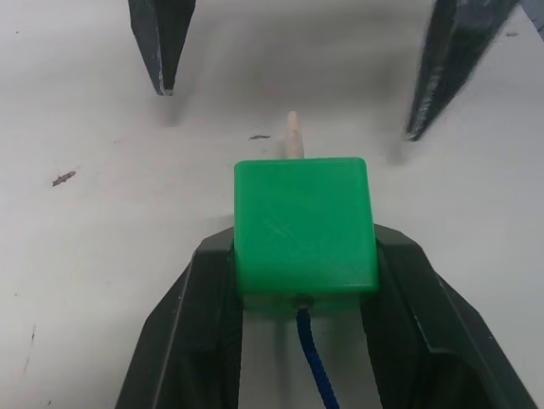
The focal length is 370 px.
Question: Is the camera more than 1.3 in away from the green block @ [306, 222]?
Options: Yes | No
Answer: Yes

Question: Which of these two is further from the camera: the spot at [335, 170], the spot at [250, 125]?
Options: the spot at [250, 125] | the spot at [335, 170]
Answer: the spot at [250, 125]

Question: What is the true 3D distance from the green block @ [306, 222] to the spot at [247, 129]?
Options: 2.2 in | 8.6 in | 4.3 in
Answer: 2.2 in

Question: How much deeper does the spot at [247, 129] sit in the image than the spot at [81, 283]?
Options: 0.8 in | 5.2 in | 1.5 in | 2.8 in
Answer: 0.8 in

Question: distance from camera to the spot at [436, 107]?
Options: 2.6 in | 3.7 in
Answer: 3.7 in

